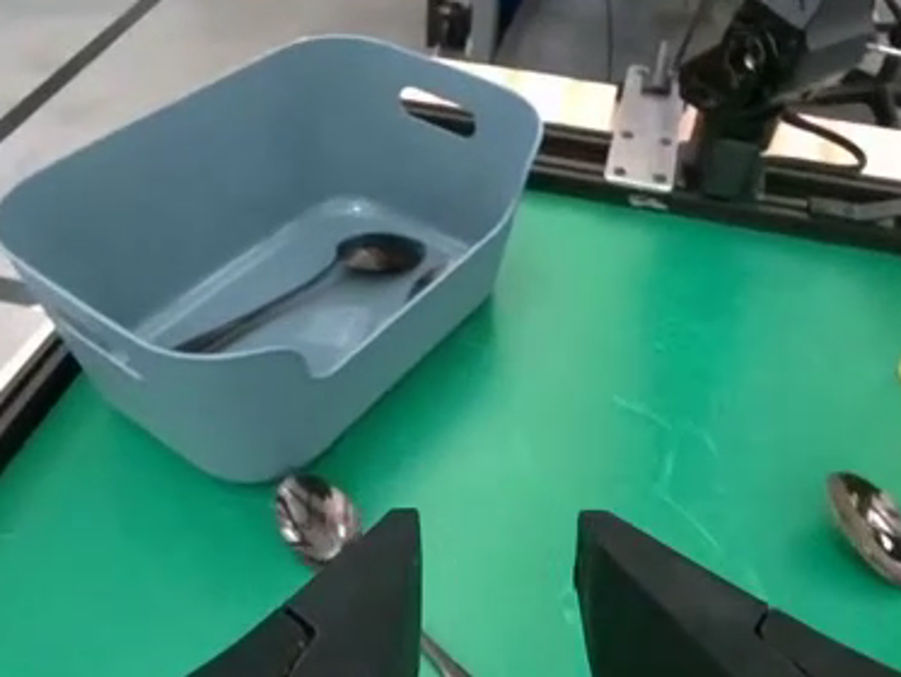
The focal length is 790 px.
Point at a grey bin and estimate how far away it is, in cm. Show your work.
Position in the image: (187, 218)
Endpoints: (205, 88), (402, 375)
Apparent span = sqrt((402 - 205)^2 + (375 - 88)^2) = 348 px
True span ≈ 20.2 cm
Depth = focal length * true span / apparent span = 790 * 20.2 / 348 = 45.9 cm
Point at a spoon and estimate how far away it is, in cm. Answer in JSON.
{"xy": [885, 535], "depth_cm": 37.8}
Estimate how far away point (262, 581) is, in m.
0.38
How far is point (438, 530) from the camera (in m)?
0.40
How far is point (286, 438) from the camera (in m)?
0.38
